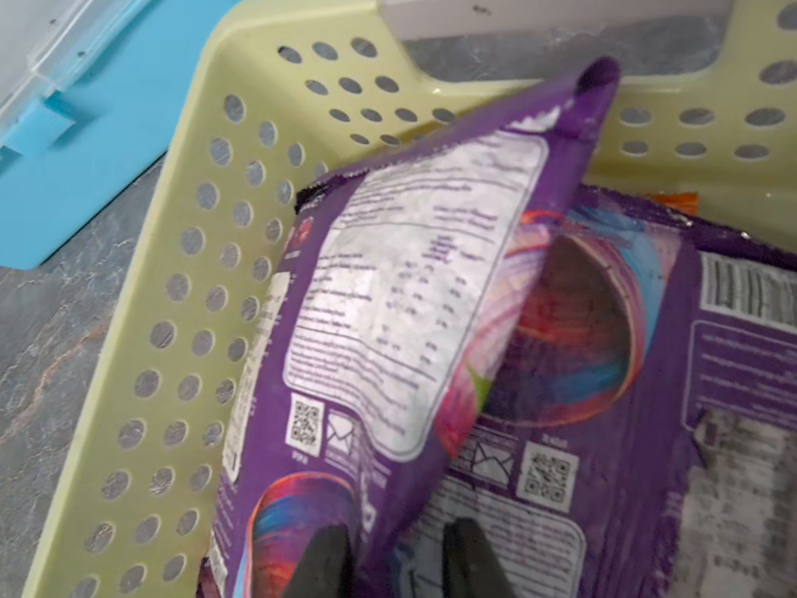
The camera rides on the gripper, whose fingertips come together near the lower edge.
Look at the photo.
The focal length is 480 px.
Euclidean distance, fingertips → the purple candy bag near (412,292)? Approx. 51 millimetres
